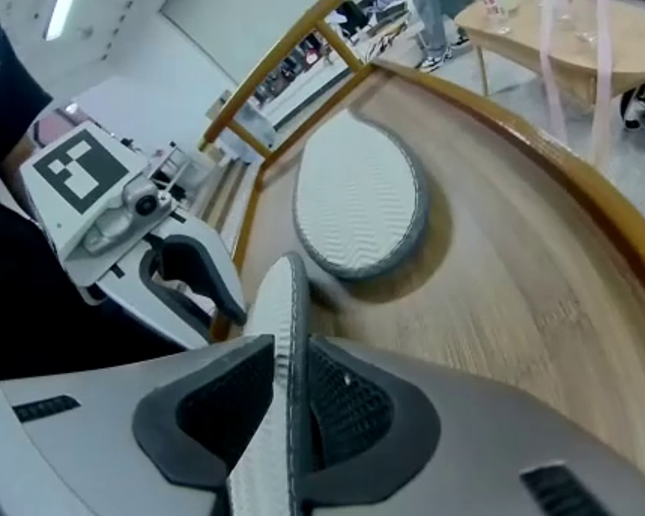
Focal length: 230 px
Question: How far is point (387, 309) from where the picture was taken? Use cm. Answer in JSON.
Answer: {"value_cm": 13.5}

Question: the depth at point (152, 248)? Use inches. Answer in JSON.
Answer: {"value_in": 5.9}

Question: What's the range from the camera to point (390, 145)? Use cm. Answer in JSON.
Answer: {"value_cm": 15.8}

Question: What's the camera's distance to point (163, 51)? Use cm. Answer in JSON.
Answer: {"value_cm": 197.0}

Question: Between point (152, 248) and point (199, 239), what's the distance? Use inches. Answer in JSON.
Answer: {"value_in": 1.6}

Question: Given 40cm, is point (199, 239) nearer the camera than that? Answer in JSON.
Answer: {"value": true}

